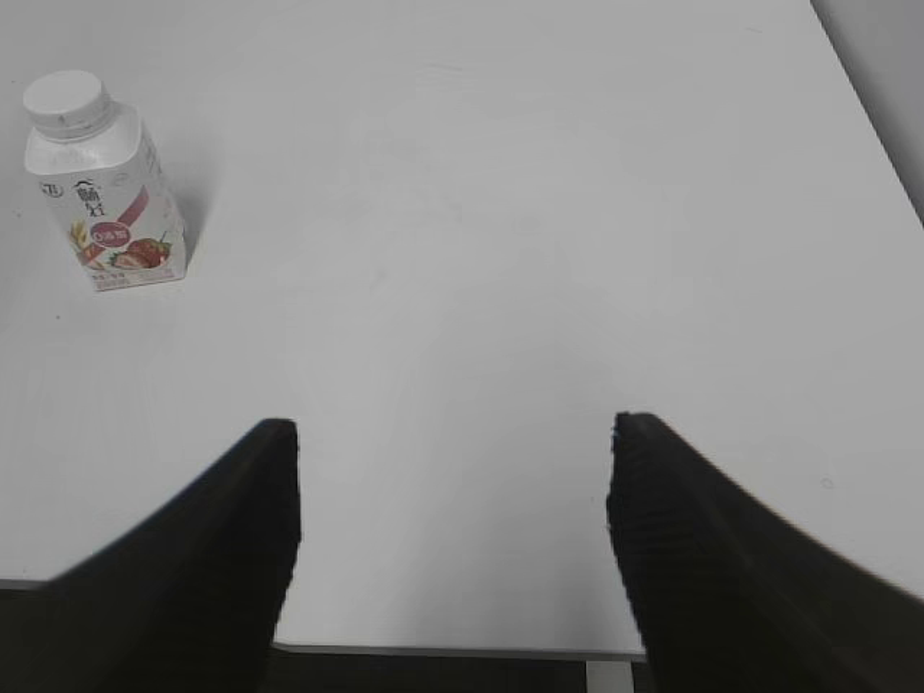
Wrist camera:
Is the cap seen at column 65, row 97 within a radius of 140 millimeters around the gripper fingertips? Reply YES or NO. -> NO
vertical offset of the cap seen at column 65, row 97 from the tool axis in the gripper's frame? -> up by 28 millimeters
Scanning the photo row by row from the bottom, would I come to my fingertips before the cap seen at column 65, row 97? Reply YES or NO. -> YES
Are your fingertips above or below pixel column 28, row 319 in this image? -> below
